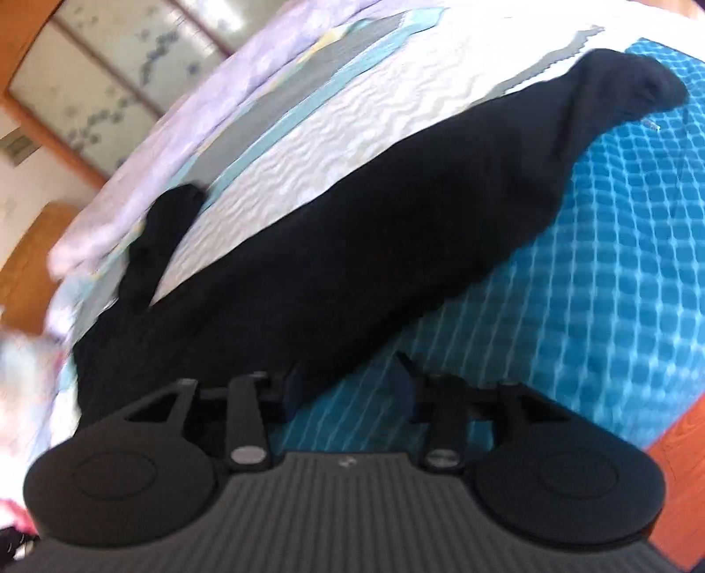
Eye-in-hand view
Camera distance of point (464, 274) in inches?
5.8 inches
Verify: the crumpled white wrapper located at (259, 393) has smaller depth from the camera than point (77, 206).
no crumpled white wrapper in this image
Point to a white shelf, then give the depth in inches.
not in this picture
